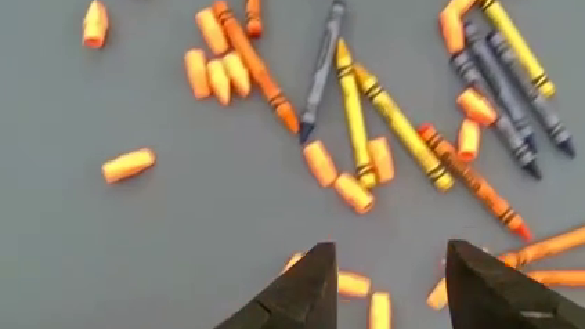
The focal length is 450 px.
Point (x=177, y=286) and point (x=374, y=65): distance?
[A] 17 cm
[B] 29 cm
[C] 49 cm
[D] 84 cm

A

camera to point (x=156, y=46) distance pls
[A] 13 cm
[B] 6 cm
[C] 28 cm
[D] 3 cm

C

Looking at this photo, what's the depth of point (x=188, y=203)?
[A] 26 cm
[B] 54 cm

A

What's the camera's distance to point (x=173, y=85)?
[A] 70 cm
[B] 27 cm
[C] 44 cm

B

Could you check if point (x=217, y=162) is closer to the camera than 10 cm?
[A] Yes
[B] No

B

How far away from the viewer does point (x=374, y=65) sit?
[A] 14 cm
[B] 28 cm

B

